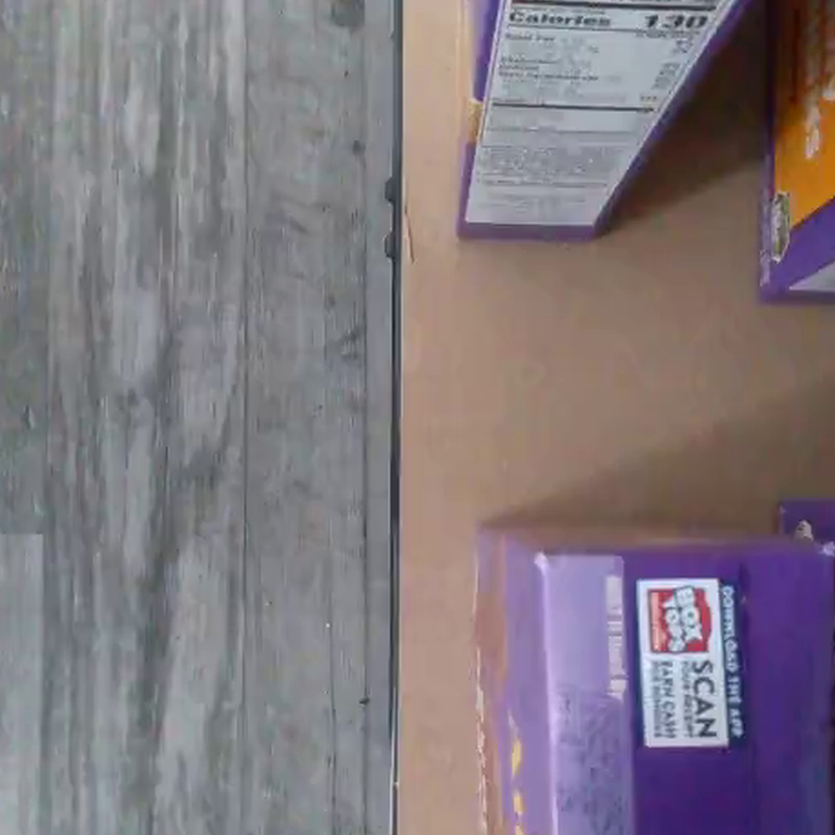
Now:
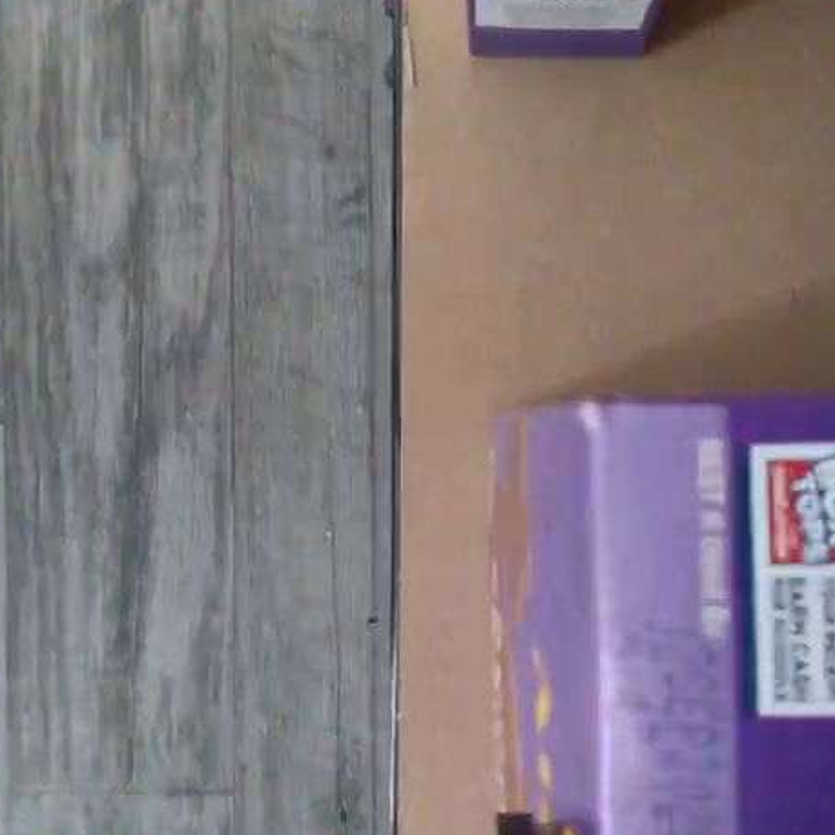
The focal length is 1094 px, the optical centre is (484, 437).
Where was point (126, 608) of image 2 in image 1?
[148, 693]
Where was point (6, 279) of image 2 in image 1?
[49, 408]
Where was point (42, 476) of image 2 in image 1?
[76, 578]
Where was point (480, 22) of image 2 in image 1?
[469, 219]
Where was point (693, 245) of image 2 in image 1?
[637, 388]
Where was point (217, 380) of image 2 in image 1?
[232, 493]
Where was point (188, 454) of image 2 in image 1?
[205, 558]
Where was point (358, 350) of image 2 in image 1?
[353, 467]
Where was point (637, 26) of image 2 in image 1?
[592, 223]
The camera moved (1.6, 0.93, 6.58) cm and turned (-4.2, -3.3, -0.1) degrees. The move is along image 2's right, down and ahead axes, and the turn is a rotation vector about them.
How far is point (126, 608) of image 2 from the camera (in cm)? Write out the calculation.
Same point in image 1: (148, 693)
Lens distortion: small
Without the rotation = (148, 693) rotated by (4.2, 3.3, 0.1) degrees = (220, 606)
Shift in x = 220 - 126 = 94 px
Pixels from centre = 220 - 484 = -264 px
Depth = (focal length * move right - pixels from centre * move ahead) / shift = (1094 * 1.6 - (-264) * 6.58) / 94 = (1750.4 - (-1737.12)) / 94 = 3487.52 / 94 = 37.1 cm
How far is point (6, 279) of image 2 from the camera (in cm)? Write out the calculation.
Same point in image 1: (49, 408)
Lens distortion: small
Without the rotation = (49, 408) rotated by (4.2, 3.3, 0.1) degrees = (119, 328)
Shift in x = 119 - 6 = 113 px
Pixels from centre = 119 - 484 = -365 px
Depth = (focal length * move right - pixels from centre * move ahead) / shift = (1094 * 1.6 - (-365) * 6.58) / 113 = (1750.4 - (-2401.7)) / 113 = 4152.1 / 113 = 36.7 cm
